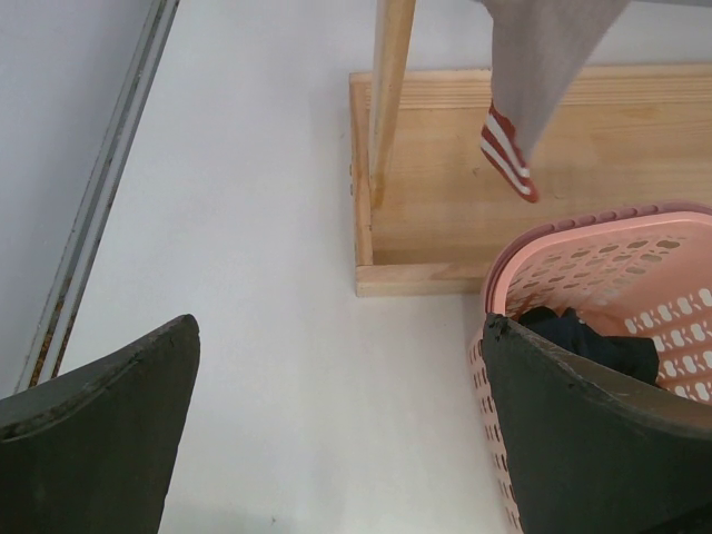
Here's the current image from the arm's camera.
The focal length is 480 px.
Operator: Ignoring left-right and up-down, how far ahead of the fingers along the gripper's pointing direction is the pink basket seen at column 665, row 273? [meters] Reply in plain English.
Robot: The approach-axis offset between the TCP and the pink basket seen at column 665, row 273 is 0.154 meters.
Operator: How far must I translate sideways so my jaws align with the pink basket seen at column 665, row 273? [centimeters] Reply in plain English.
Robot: The TCP must translate sideways to align with the pink basket seen at column 665, row 273, by 25.6 centimeters to the right.
